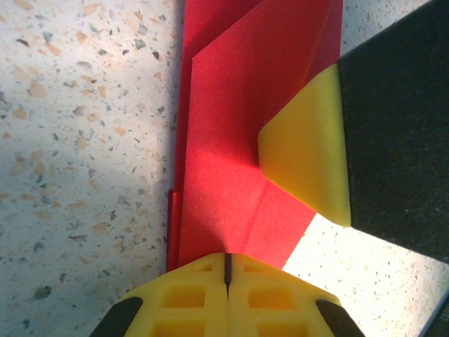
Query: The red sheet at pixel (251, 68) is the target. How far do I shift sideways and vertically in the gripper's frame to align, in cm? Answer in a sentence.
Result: Go 0.8 cm right and 6.0 cm up.
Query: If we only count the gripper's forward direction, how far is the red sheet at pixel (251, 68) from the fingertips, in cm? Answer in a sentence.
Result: It's 4.1 cm.
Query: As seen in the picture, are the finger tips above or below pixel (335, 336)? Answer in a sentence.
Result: In the picture, the finger tips are above pixel (335, 336).
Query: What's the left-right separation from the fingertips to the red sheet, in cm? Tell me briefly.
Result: Roughly 0.8 cm right.
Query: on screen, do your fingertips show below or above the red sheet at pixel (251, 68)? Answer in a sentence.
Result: The fingertips appear below the red sheet at pixel (251, 68) in the image.
